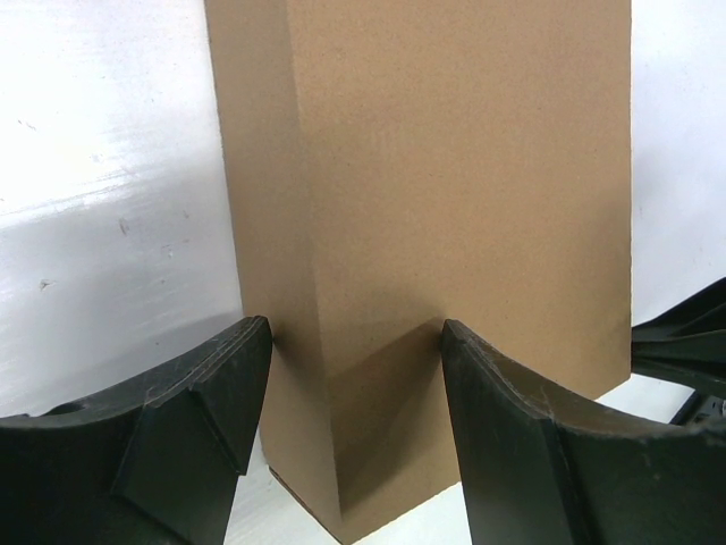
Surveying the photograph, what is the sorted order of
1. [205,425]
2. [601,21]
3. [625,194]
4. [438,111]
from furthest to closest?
1. [625,194]
2. [601,21]
3. [438,111]
4. [205,425]

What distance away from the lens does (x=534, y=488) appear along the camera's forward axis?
6.5 centimetres

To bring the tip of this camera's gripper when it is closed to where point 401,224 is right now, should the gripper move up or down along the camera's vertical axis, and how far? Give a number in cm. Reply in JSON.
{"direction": "up", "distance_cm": 3.2}

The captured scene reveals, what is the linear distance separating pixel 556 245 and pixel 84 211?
0.571ft

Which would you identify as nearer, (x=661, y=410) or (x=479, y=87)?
(x=479, y=87)

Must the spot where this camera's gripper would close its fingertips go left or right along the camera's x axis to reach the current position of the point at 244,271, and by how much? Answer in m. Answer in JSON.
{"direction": "left", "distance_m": 0.041}

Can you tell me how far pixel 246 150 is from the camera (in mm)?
145

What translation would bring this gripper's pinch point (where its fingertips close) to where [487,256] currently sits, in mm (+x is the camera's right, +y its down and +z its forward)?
(47, -24, 10)

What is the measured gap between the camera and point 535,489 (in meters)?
0.065

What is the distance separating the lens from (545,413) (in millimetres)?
72

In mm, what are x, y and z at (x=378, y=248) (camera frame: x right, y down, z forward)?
(3, -9, 132)

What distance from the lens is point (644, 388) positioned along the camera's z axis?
14.90 inches

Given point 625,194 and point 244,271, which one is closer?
point 244,271

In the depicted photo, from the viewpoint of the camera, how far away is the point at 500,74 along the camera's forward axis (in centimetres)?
15.9

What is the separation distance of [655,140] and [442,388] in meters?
0.328

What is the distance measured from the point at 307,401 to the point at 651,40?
38.7 cm

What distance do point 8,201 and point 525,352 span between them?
0.184 metres

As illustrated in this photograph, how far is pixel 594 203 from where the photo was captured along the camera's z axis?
19.9 cm

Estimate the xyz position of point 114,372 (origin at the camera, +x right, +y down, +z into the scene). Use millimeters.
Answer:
(-86, 33, 149)

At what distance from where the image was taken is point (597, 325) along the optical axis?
20.8 centimetres

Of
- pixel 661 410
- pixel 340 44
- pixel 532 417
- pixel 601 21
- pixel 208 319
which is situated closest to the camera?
pixel 532 417

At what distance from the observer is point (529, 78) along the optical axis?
168 mm

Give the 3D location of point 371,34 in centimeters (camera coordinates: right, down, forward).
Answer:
(0.1, -7.0, 12.8)

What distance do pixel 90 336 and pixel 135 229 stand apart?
38 mm

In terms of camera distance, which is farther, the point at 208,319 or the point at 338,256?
the point at 208,319

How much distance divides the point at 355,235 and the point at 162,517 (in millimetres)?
81

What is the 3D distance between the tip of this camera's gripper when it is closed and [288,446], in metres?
0.050
